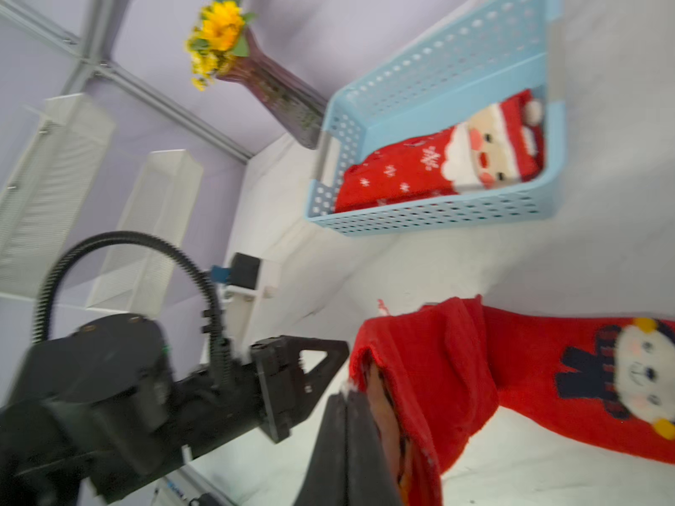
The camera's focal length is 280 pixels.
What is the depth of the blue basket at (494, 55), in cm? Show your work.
Real size ≈ 21.9 cm
Edges: (431, 36), (436, 228)
Size in the image = sqrt((436 - 431)^2 + (228 - 36)^2) = 192 px
Distance from the camera = focal length * real size / size in the image = 280 * 21.9 / 192 = 31.9 cm
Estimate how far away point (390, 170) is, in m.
0.374
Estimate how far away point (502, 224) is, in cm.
30.0
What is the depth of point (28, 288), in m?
0.433
